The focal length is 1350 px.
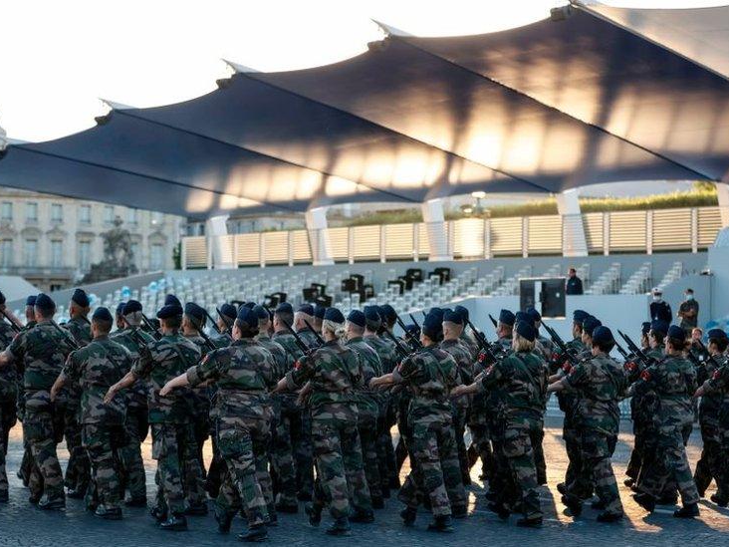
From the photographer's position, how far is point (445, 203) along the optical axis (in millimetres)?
59883

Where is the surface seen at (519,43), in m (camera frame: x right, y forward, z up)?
(2.76, 24.07, 4.09)

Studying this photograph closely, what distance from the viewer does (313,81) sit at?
2808 cm

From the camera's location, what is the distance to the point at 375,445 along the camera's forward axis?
12.9 metres

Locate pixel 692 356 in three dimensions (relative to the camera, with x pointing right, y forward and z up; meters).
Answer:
(3.27, 13.48, -0.82)

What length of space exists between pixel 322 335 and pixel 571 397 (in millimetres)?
2465

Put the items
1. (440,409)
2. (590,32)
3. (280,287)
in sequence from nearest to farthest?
(440,409) < (590,32) < (280,287)

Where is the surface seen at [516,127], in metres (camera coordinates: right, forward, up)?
(3.51, 31.30, 3.39)

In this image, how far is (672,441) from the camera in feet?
40.1

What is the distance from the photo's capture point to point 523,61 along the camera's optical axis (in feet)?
83.0

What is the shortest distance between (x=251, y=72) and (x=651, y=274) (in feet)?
43.0

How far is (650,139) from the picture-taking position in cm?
3120

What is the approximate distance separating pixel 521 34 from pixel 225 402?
14.4 metres

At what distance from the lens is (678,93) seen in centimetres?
2640

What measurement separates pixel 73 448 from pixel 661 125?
19.8m

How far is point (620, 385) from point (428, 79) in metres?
16.1

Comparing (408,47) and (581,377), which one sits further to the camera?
(408,47)

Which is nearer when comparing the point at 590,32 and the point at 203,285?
the point at 590,32

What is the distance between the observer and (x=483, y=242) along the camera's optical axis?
4041 cm

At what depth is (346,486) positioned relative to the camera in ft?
36.0

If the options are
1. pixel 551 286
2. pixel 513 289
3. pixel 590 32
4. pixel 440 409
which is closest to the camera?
pixel 440 409

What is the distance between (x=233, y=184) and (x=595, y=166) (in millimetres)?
12036

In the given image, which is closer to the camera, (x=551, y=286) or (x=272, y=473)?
(x=272, y=473)
